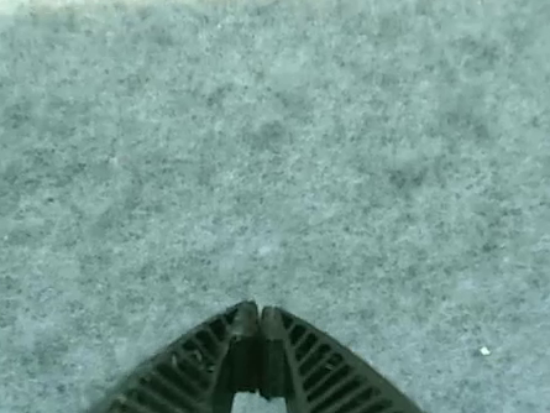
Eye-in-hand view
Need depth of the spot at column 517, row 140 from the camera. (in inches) 6.0 inches
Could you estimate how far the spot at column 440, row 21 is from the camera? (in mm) 162 millimeters
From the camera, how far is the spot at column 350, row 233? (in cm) 14.9 centimeters
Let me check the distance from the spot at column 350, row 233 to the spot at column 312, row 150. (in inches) 1.0 inches
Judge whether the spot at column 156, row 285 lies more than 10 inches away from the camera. No
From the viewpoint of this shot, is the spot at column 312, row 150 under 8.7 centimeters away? No
